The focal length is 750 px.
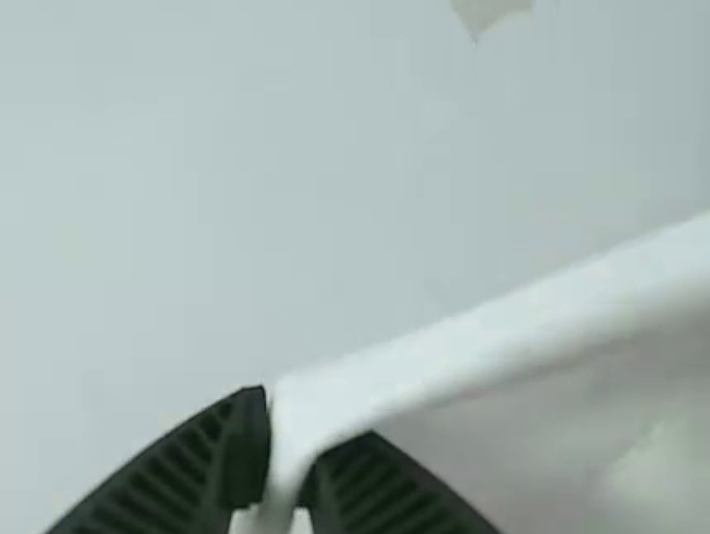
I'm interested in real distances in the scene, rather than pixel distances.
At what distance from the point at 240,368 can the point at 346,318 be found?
0.073 metres

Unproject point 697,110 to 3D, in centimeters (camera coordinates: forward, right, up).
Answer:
(48.0, 21.1, 9.7)

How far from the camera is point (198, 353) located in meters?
0.453

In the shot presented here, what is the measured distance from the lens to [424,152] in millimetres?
450

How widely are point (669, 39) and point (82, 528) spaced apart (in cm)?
46.4

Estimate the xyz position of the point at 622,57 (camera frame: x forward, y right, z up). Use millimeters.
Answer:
(461, 159, 125)

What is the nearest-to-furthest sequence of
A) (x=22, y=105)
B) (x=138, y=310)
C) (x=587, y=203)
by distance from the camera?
(x=22, y=105) < (x=138, y=310) < (x=587, y=203)

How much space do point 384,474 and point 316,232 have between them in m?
0.345

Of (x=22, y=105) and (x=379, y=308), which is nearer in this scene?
(x=22, y=105)

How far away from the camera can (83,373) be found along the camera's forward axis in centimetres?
44.1

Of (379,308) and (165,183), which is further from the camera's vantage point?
(379,308)

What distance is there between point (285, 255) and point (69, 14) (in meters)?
0.174

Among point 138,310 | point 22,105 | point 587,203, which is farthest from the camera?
point 587,203

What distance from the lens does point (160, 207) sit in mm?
424

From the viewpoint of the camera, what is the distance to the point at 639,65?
1.524 feet

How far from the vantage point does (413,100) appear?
0.440 m

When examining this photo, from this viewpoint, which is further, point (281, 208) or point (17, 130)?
point (281, 208)

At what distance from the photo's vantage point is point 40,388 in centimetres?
43.8

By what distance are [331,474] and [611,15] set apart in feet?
1.356

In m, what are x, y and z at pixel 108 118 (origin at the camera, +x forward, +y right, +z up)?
(0.401, -0.133, 0.080)

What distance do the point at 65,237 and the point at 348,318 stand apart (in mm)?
174

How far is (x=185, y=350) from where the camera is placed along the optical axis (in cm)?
45.0

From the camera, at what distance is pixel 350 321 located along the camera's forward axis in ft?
1.538
